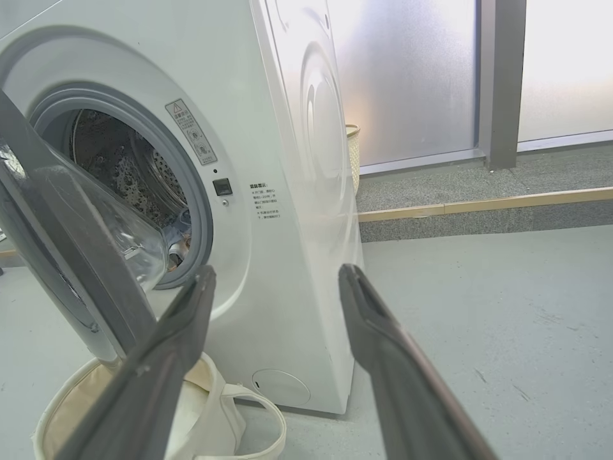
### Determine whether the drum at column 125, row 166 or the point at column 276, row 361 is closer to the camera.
The point at column 276, row 361

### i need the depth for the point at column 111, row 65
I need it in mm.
325 millimetres

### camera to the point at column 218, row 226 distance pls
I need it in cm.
41.6 centimetres

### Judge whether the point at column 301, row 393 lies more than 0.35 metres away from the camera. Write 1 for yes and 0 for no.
1

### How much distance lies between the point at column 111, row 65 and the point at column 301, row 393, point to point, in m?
0.548 metres

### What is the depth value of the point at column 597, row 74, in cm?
94.8 centimetres

